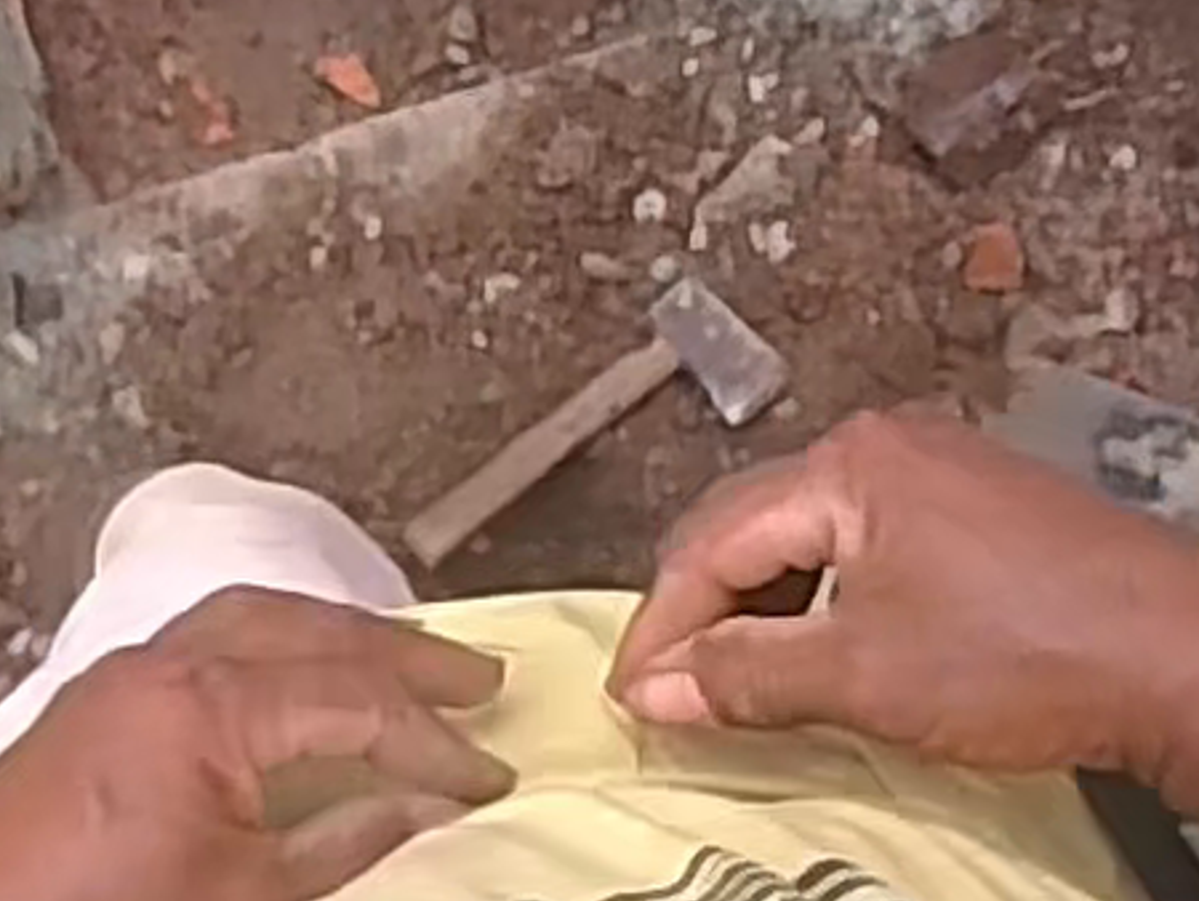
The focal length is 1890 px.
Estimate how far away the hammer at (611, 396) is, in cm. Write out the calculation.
Edges: (424, 569), (724, 303)
Actual size parallel to the image plane ≈ 27.2 cm
Size in pixels = √((724 − 424)² + (569 − 303)²) = 401 px
Distance from the camera = focal length × actual size / size in pixels = 1890 × 27.2 / 401 = 128.2 cm
